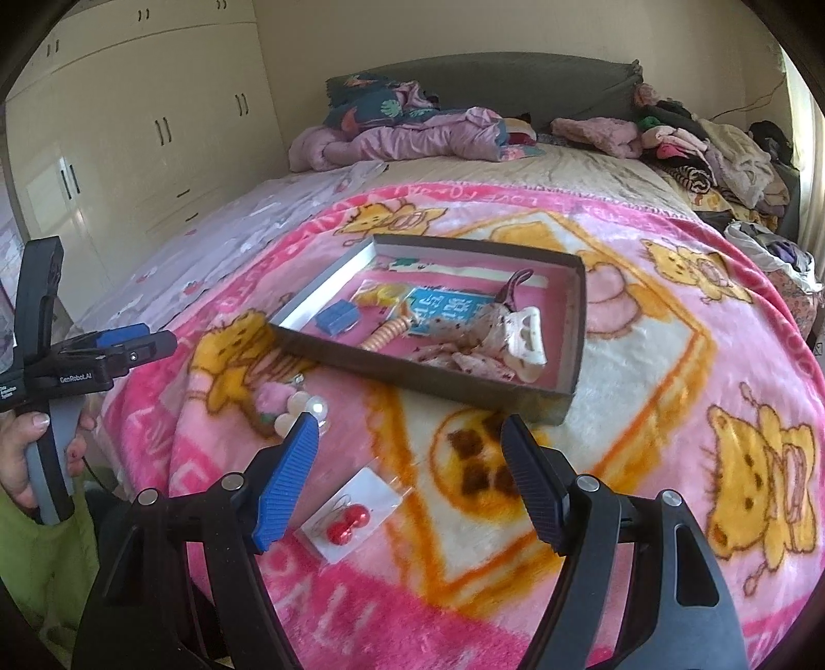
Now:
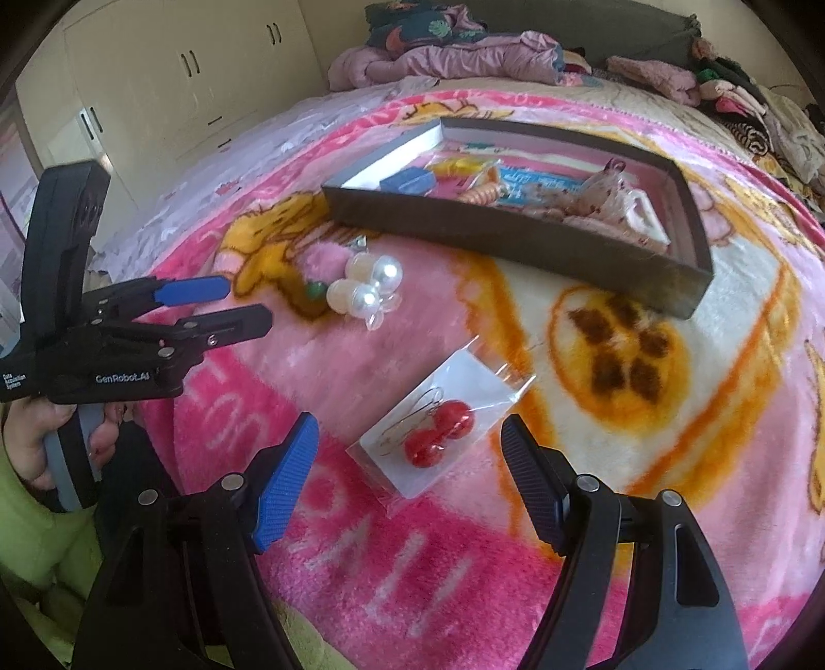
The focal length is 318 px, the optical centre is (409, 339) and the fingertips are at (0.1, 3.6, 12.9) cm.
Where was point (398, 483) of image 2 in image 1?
[325, 554]
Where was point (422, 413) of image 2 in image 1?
[337, 511]
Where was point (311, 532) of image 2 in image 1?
[275, 585]
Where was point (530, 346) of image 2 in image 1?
[415, 463]
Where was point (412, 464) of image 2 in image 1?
[332, 543]
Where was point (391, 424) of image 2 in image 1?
[319, 518]
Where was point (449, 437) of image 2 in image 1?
[354, 527]
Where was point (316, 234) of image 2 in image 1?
[267, 361]
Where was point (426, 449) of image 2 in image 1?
[340, 534]
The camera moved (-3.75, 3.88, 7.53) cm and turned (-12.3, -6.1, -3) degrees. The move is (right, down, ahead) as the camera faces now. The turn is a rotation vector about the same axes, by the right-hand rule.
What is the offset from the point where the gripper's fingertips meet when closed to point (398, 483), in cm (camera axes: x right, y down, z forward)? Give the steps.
In image 1: (325, 554)
Lens distortion: too large to triangulate
Depth by eye ≈ 12.9 cm
Right of the camera ≈ -0.5 cm
Down from the camera ≈ 6.3 cm
Offset = (right, down, depth) - fingertips = (-0.5, 6.3, 12.9) - (0.1, 3.6, 12.9) = (-0.6, 2.7, 0.0) cm
Between the fingers? no
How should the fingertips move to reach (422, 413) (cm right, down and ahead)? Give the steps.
In image 1: (337, 511)
Lens distortion: too large to triangulate
Depth by eye ≈ 14.1 cm
Right of the camera = (x - centre x) · depth / focal length = (422 - 409) · 14.1 / 318 = 0.6 cm
Down from the camera = (y - centre y) · depth / focal length = (413 - 339) · 14.1 / 318 = 3.3 cm
Offset = (right, down, depth) - fingertips = (0.6, 3.3, 14.1) - (0.1, 3.6, 12.9) = (0.5, -0.3, 1.2) cm
Between the fingers? maybe
